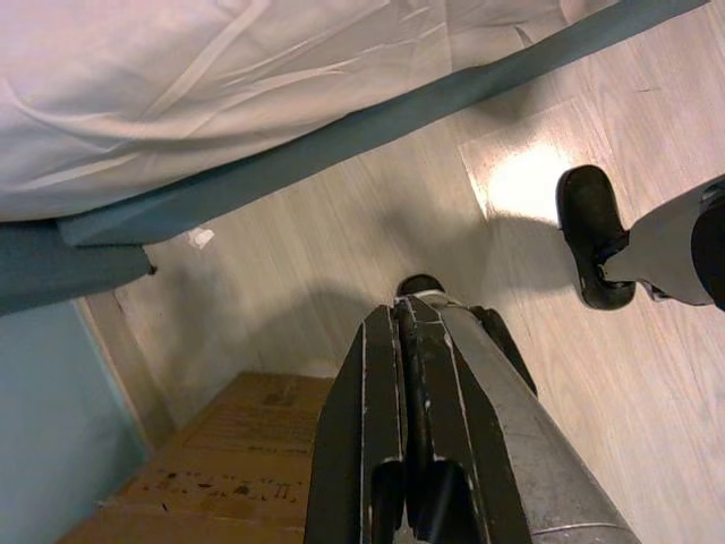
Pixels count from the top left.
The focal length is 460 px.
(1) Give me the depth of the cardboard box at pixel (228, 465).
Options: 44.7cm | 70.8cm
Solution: 44.7cm
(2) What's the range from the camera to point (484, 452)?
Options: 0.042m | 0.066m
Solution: 0.066m
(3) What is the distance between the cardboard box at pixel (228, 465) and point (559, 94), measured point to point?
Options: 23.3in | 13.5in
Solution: 23.3in
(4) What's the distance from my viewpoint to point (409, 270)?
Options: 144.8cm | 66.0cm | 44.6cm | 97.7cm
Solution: 66.0cm
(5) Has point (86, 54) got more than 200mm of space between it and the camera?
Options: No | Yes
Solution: Yes
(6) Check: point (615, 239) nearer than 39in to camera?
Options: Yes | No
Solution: Yes
